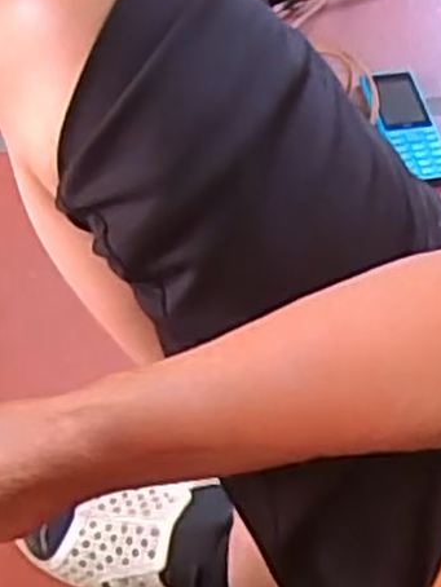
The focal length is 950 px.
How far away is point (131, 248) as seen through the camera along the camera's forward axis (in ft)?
1.26

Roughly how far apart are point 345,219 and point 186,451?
120 mm

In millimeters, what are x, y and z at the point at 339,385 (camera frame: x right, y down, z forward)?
(46, 35, 376)

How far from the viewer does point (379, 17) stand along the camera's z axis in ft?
3.02

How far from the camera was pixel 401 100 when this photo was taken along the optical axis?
860mm

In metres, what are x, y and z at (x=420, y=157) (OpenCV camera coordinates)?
(0.175, -0.119, 0.826)

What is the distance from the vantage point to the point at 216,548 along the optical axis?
0.58 metres

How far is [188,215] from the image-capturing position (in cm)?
37.8

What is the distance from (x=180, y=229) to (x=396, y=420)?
4.40 inches

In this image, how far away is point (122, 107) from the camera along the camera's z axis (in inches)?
14.46

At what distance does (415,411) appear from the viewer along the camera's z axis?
37.9cm

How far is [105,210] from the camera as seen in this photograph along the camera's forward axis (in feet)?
1.25

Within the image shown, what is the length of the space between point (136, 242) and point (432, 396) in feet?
0.42

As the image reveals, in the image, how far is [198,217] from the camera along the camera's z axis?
0.38 meters

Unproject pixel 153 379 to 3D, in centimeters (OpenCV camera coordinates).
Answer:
(-2.6, 3.2, 36.9)

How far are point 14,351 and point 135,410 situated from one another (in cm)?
38.6
